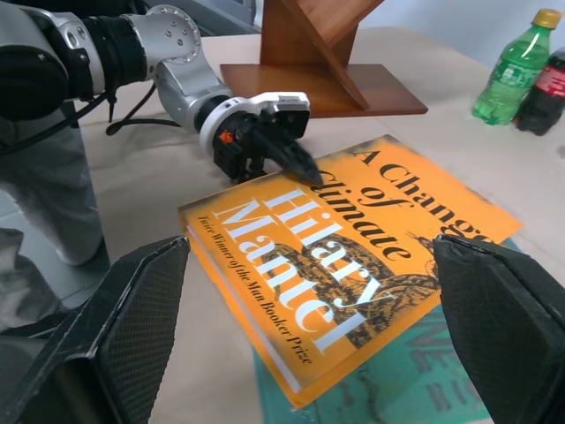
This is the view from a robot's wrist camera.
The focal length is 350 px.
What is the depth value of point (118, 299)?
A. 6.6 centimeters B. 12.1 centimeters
A.

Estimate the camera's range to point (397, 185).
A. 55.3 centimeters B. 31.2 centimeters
B.

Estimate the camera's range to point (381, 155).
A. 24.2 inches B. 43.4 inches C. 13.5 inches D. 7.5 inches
C.

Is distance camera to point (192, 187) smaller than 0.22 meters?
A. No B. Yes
A.

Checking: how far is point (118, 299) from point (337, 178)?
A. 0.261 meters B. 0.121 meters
A.

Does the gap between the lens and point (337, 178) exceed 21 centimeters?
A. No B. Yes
B.

